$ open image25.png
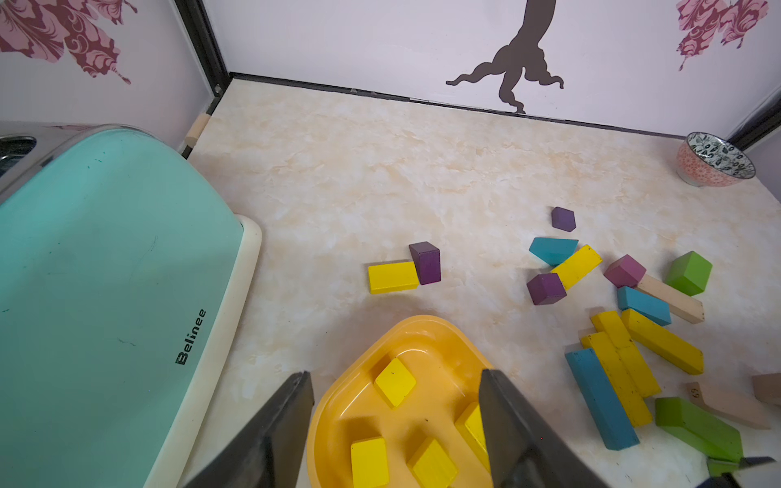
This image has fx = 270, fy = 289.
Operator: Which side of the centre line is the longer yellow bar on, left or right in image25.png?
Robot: Right.
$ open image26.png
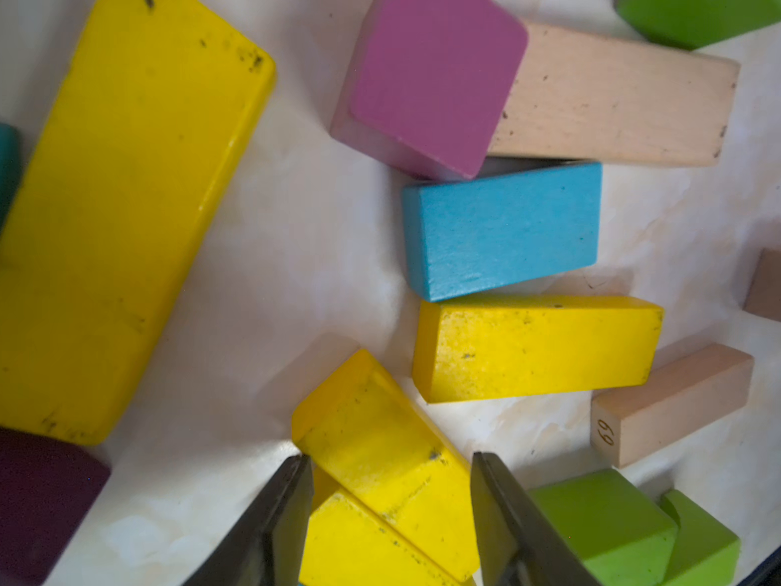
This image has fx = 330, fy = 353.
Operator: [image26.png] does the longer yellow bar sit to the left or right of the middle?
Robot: Left.
